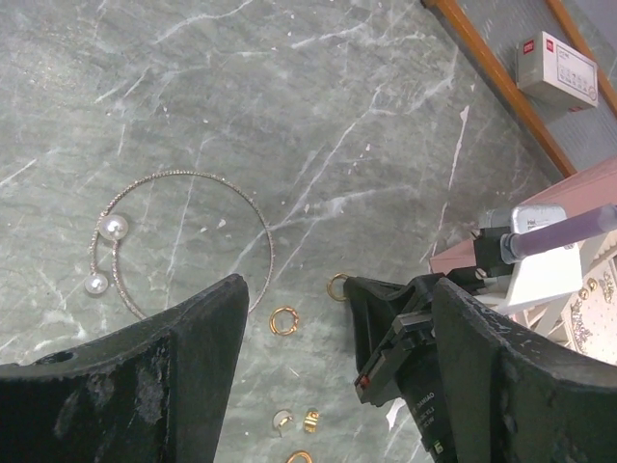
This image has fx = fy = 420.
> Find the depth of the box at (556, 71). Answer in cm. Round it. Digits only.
45
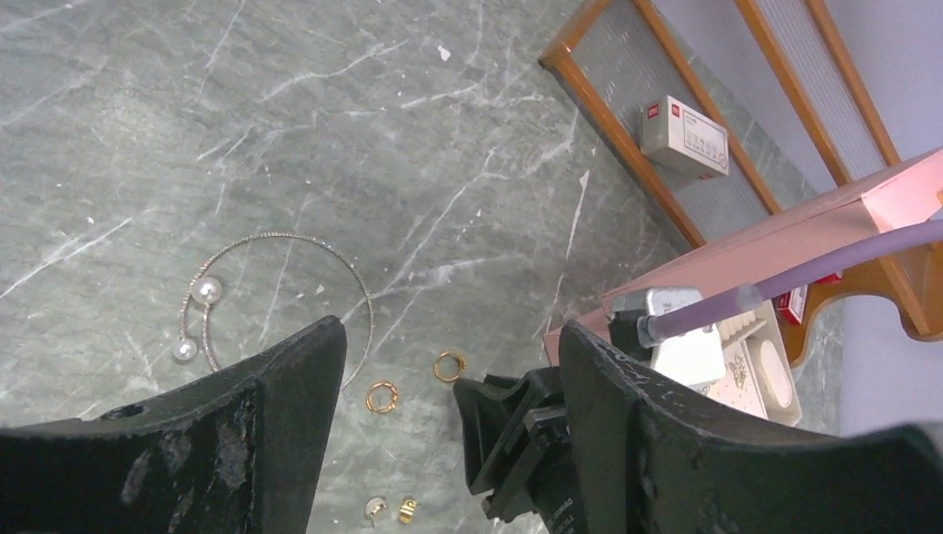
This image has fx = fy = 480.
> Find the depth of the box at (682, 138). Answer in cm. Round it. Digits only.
48
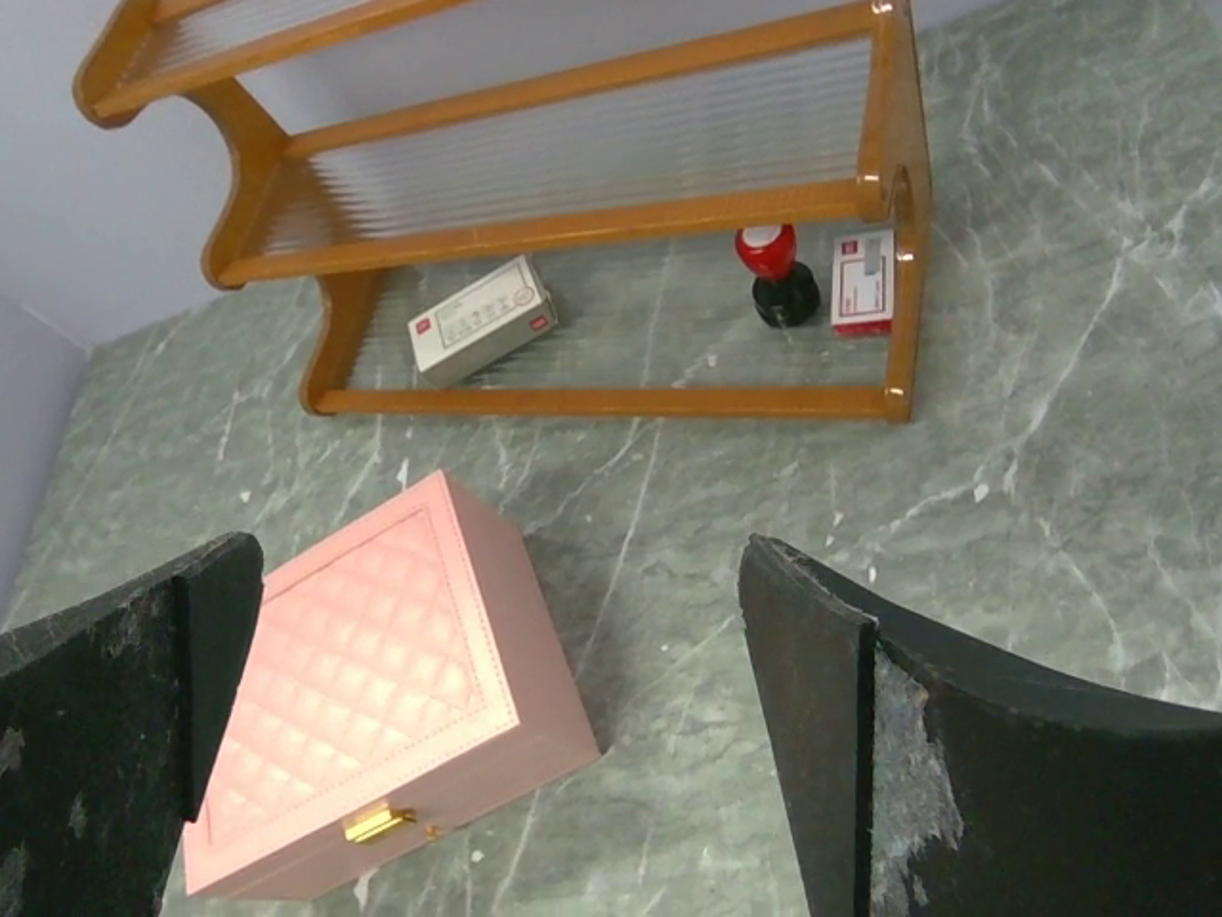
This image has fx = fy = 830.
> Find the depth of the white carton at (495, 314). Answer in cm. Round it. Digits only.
63
